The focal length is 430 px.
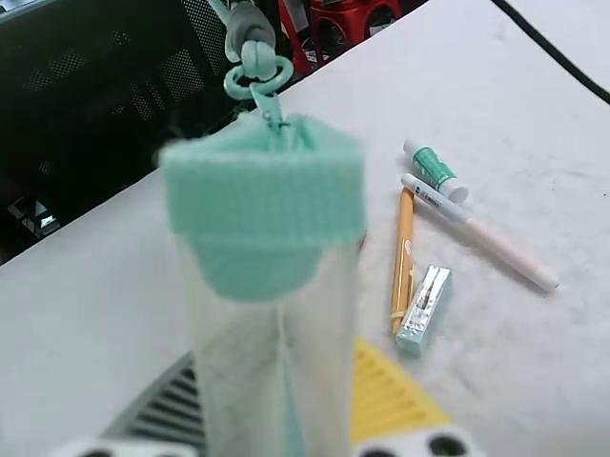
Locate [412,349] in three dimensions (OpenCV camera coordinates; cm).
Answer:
(6.6, 7.4, 26.9)

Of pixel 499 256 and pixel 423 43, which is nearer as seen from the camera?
pixel 499 256

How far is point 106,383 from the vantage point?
1.082ft

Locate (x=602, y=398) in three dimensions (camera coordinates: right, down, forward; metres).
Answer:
(0.154, 0.087, 0.222)

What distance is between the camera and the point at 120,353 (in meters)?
0.345

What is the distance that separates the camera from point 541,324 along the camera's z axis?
0.847 feet

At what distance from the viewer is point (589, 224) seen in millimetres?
295

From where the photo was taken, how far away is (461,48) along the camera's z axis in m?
0.484

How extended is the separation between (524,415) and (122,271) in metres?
0.348

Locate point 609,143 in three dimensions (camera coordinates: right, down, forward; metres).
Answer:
(0.236, -0.068, 0.334)

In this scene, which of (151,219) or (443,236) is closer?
(443,236)

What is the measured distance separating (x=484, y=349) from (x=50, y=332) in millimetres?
358

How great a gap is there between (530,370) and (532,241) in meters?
0.096

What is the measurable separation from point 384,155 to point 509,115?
0.115m

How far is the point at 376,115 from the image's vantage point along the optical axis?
451 millimetres

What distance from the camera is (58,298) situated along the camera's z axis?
1.358 ft

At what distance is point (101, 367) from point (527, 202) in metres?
0.352

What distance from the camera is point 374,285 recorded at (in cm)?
31.3

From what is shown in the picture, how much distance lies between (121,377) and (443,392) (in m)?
0.234

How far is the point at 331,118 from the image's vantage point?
47.2cm

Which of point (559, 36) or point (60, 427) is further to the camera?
point (559, 36)
